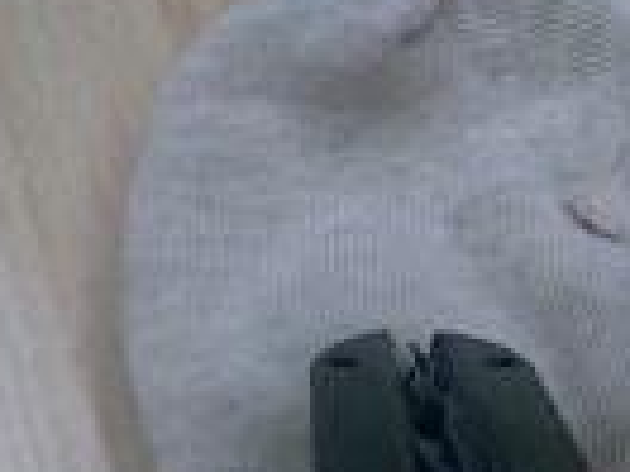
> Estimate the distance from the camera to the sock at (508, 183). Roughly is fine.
Its depth is about 4in.
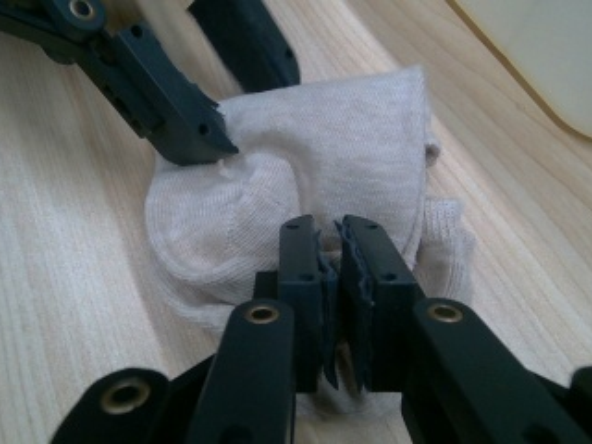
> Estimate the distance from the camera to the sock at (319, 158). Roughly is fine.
Its depth is about 4in.
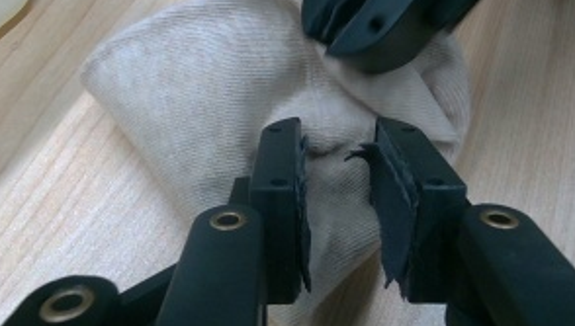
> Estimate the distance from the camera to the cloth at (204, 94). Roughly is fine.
Its depth is about 4in.
